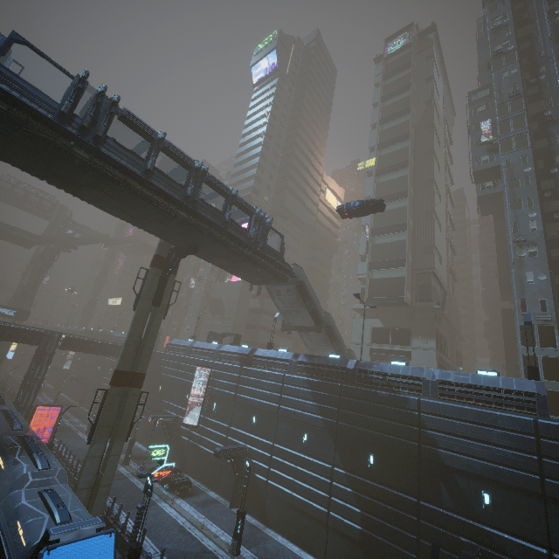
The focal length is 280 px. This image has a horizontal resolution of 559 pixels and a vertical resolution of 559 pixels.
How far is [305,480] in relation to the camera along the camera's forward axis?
22.2 m

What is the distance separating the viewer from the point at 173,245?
24.1 metres

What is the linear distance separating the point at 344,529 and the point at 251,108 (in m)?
80.8

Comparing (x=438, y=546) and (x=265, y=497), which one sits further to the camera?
(x=265, y=497)

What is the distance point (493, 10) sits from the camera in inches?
1719

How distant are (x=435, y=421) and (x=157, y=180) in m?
23.4

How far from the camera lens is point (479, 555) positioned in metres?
15.0

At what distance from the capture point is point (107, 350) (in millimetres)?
37812

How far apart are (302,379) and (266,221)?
14570 millimetres

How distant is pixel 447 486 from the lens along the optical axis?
670 inches

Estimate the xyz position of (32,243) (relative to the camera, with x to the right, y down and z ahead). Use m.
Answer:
(-52.72, -7.74, 59.72)

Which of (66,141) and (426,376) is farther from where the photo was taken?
(426,376)

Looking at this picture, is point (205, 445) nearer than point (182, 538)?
No

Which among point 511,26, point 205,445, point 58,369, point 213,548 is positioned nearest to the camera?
point 213,548

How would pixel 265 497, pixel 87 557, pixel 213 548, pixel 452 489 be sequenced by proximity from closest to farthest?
pixel 87 557 < pixel 452 489 < pixel 213 548 < pixel 265 497

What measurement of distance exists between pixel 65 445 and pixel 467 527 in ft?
129

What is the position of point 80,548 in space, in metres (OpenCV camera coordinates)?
(-7.50, 10.13, 10.55)

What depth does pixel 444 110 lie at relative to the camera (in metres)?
60.6

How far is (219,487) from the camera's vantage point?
27172 mm

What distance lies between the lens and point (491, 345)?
74.3 metres

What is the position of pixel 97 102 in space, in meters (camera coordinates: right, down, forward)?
(-9.27, -9.00, 14.23)

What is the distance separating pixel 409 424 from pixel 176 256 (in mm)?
21122

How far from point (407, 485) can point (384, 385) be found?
6.22m
